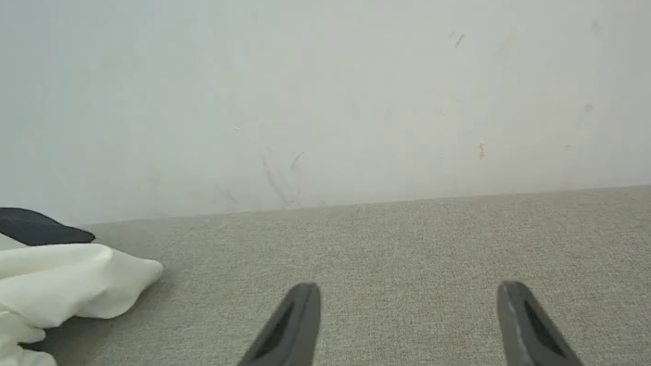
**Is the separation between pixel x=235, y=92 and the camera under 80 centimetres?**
yes

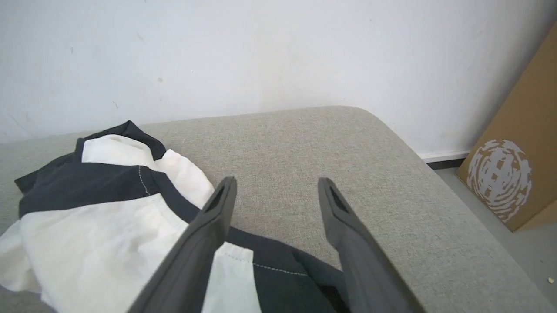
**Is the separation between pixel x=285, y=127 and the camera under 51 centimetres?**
yes

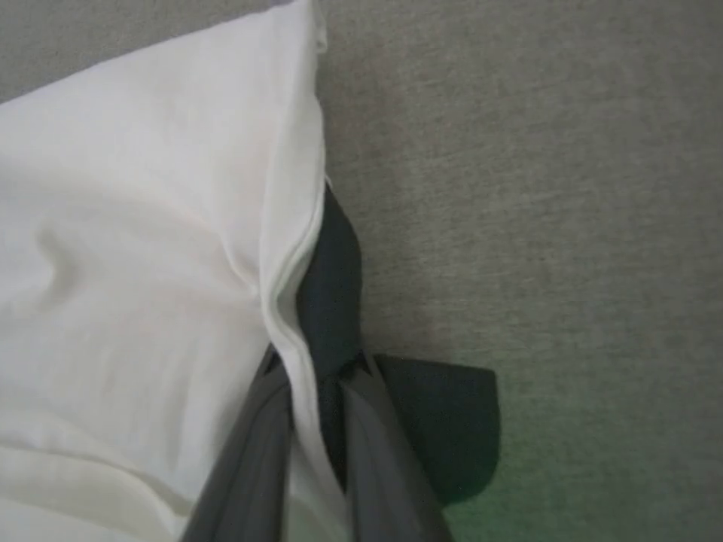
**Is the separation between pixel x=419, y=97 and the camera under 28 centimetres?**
yes

